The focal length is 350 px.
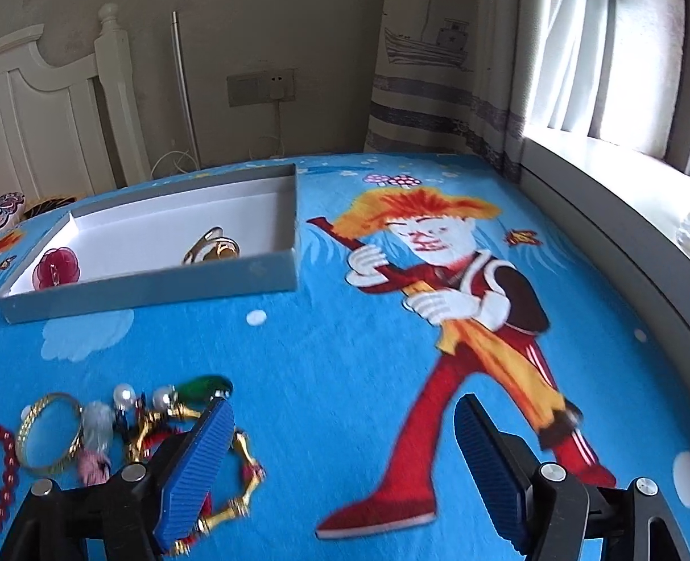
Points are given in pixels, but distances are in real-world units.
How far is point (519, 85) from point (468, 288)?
11.04 inches

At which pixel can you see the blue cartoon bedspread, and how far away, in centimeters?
(343, 370), 18.5 centimeters

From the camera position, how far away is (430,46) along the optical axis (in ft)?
1.654

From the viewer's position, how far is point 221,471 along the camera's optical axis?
0.138 metres

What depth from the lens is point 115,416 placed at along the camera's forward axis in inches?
5.95

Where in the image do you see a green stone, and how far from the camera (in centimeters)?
(204, 387), 16.8 centimeters

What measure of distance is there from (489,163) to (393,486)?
449 mm

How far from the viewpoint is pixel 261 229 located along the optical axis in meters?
0.301

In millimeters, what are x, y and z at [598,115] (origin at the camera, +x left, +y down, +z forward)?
(-402, -276, 408)

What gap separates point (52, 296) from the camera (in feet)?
0.677

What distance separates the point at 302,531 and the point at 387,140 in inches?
24.89

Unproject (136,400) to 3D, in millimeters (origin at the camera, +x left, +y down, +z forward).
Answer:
(116, 64, 162)

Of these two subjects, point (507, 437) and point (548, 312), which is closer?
point (507, 437)

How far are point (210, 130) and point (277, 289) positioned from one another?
81.7 cm

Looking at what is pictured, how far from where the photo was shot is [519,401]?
16.2cm

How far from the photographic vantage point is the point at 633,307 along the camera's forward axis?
0.707ft

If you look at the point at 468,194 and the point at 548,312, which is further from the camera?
the point at 468,194

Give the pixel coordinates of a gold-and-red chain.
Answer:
(241, 483)

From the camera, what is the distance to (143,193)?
0.341m

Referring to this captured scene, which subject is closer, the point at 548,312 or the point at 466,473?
the point at 466,473
